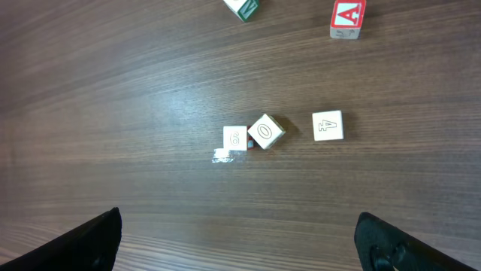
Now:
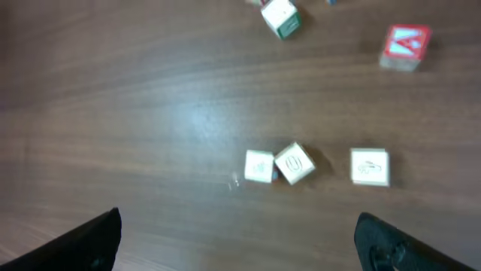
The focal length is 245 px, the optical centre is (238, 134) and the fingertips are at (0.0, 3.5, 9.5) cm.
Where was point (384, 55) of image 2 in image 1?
[331, 27]
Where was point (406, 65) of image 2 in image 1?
[351, 33]
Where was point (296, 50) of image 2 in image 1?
[257, 29]
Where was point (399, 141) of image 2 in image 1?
[351, 102]
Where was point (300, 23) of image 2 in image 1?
[258, 4]
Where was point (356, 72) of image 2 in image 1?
[311, 45]
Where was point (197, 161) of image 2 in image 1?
[180, 142]
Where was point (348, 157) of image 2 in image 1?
[311, 121]
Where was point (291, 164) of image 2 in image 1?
[263, 132]
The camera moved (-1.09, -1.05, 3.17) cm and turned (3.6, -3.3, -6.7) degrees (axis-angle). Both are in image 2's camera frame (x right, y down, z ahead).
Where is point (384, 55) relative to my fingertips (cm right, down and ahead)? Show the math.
Same point in image 1: (331, 27)
Lens distortion: small
With the camera's turn undone = (331, 27) rotated by (-3.6, 3.3, 6.7) degrees = (356, 55)
Disparity in x = 356 - 384 = -28 px
Pixels from centre = 356 - 238 = 118 px
Depth = (focal length * move right - pixels from centre * move ahead) / disparity = (245 * (-1.09) - 118 * 3.17) / (-28) = (-267.05 - 374.06) / (-28) = -641.11 / (-28) = 22.9 cm
Right of the camera ≈ 13.8 cm
Down from the camera ≈ -7.5 cm
Offset = (right, down, depth) - fingertips = (13.8, -7.5, 22.9) - (0.0, 3.5, 9.5) = (13.8, -11.0, 13.4) cm
Between the fingers? no
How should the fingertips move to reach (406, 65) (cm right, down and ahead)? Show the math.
Same point in image 1: (351, 33)
Lens distortion: small
With the camera's turn undone = (351, 33) rotated by (-3.6, 3.3, 6.7) degrees = (376, 62)
Disparity in x = 376 - 406 = -30 px
Pixels from centre = 376 - 238 = 138 px
Depth = (focal length * move right - pixels from centre * move ahead) / disparity = (245 * (-1.09) - 138 * 3.17) / (-30) = (-267.05 - 437.46) / (-30) = -704.51 / (-30) = 23.5 cm
Right of the camera ≈ 16.4 cm
Down from the camera ≈ -6.8 cm
Offset = (right, down, depth) - fingertips = (16.4, -6.8, 23.5) - (0.0, 3.5, 9.5) = (16.4, -10.3, 14.0) cm
Between the fingers? no
